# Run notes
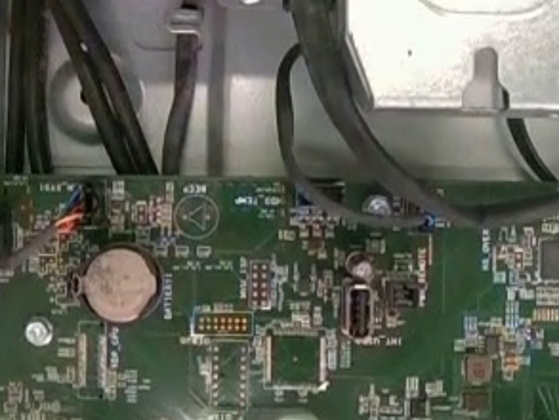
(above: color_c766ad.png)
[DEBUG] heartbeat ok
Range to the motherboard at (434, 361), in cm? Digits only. 21.3
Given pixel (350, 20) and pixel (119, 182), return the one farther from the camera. pixel (119, 182)
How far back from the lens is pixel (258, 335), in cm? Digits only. 21.3
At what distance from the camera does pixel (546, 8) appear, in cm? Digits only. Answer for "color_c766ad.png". 13.0
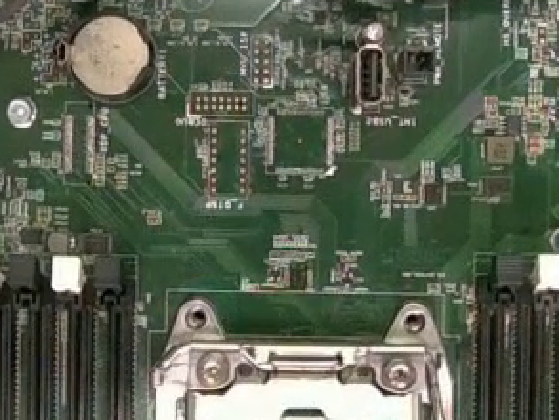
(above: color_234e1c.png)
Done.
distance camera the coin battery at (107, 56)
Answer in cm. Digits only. 18.9
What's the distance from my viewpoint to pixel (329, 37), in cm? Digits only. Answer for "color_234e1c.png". 19.5
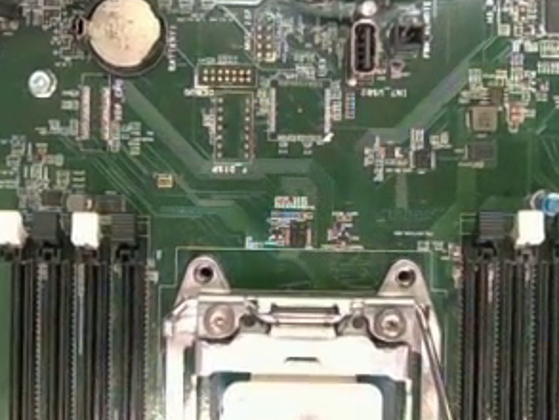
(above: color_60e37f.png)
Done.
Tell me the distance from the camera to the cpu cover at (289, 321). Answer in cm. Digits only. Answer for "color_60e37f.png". 20.5
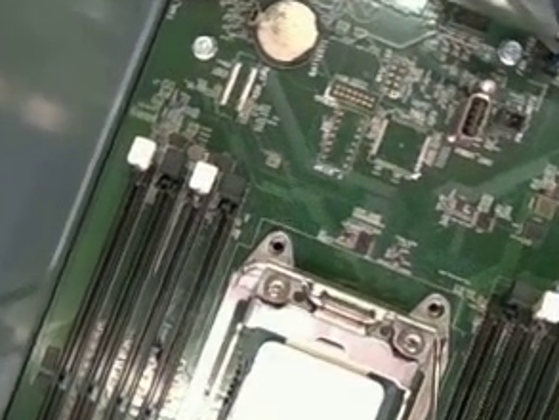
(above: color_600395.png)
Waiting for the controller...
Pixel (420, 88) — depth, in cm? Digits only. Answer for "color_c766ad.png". 13.1
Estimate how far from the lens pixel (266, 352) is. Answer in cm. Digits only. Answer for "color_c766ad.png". 21.3
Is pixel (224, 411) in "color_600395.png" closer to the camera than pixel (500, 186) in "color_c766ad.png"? No.
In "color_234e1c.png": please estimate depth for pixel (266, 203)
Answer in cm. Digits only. 19.5
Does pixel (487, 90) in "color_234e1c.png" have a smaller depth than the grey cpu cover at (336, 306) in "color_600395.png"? Yes.
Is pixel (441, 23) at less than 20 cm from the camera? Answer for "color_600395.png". No.
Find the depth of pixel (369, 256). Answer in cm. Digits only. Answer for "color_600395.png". 24.9
